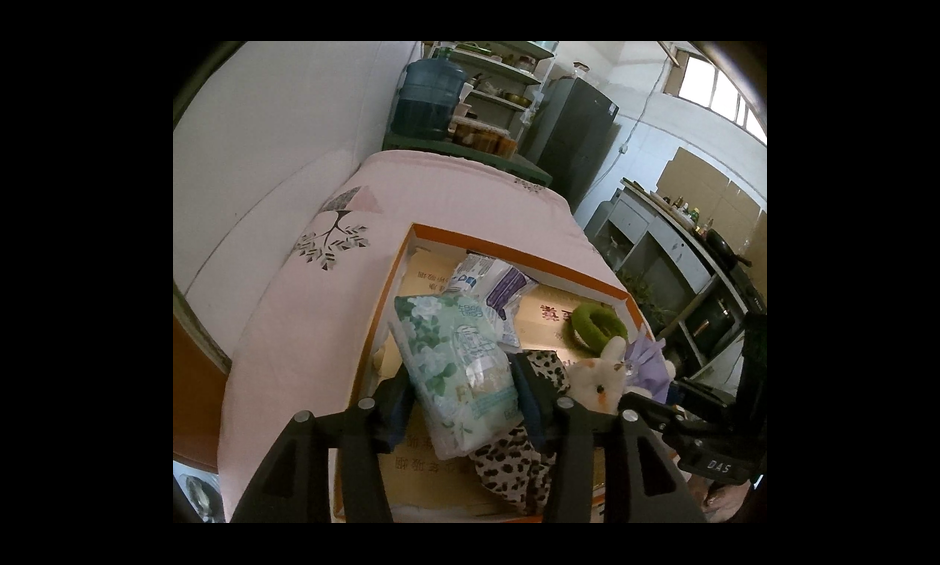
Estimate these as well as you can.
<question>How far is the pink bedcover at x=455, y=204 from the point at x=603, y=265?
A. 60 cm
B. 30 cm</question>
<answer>B. 30 cm</answer>
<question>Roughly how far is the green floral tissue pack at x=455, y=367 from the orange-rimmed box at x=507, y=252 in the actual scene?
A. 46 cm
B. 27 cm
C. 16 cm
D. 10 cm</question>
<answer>C. 16 cm</answer>
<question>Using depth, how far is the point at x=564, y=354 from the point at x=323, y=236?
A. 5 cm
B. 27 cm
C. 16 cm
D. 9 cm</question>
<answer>B. 27 cm</answer>
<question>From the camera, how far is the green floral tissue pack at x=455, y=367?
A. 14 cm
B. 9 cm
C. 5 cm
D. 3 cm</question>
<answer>B. 9 cm</answer>
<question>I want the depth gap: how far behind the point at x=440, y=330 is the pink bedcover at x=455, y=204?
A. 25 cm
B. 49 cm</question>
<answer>A. 25 cm</answer>
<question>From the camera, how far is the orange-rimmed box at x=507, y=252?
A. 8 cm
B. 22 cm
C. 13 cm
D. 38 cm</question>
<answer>B. 22 cm</answer>
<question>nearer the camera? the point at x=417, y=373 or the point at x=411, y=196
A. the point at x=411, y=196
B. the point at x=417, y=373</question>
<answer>B. the point at x=417, y=373</answer>
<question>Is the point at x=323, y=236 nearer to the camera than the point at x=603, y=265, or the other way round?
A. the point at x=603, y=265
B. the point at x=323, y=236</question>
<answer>B. the point at x=323, y=236</answer>
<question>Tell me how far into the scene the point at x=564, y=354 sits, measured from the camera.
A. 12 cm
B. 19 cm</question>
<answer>B. 19 cm</answer>
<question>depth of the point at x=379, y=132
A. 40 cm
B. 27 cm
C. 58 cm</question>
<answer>C. 58 cm</answer>
